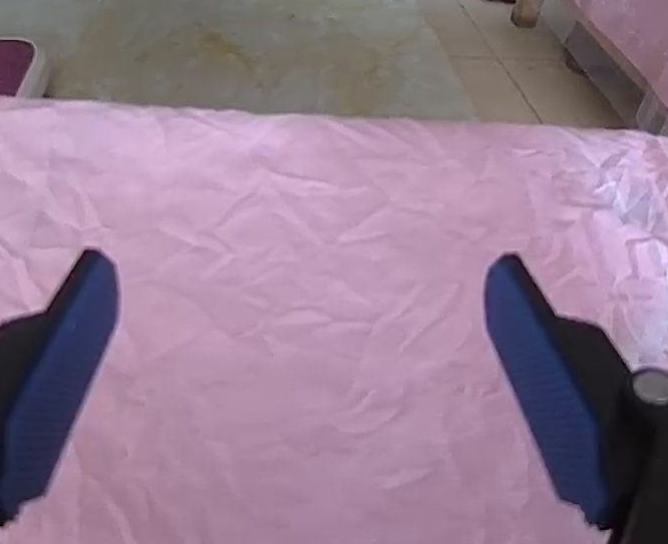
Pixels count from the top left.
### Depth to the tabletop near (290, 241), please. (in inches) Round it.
12 in

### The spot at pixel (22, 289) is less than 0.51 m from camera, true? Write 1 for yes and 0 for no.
1

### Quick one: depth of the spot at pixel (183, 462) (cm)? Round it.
23 cm

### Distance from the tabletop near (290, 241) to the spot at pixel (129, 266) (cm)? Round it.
8 cm

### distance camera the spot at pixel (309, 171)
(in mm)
340 mm

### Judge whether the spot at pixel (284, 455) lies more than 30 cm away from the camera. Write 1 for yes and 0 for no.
0

